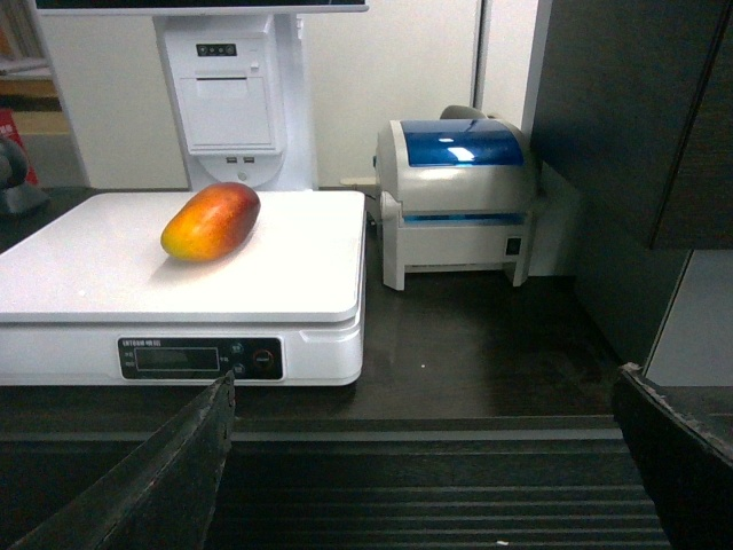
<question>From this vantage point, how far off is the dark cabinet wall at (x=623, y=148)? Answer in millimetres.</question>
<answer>311 millimetres or so.</answer>
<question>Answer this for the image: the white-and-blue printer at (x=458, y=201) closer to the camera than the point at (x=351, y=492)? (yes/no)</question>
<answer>No.</answer>
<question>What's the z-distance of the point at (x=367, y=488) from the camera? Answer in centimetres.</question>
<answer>I'd say 42 centimetres.</answer>
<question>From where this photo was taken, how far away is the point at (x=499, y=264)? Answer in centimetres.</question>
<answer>It's about 57 centimetres away.</answer>
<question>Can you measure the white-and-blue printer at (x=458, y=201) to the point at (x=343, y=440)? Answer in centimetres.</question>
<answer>Looks like 27 centimetres.</answer>
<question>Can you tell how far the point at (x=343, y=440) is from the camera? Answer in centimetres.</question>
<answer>I'd say 39 centimetres.</answer>
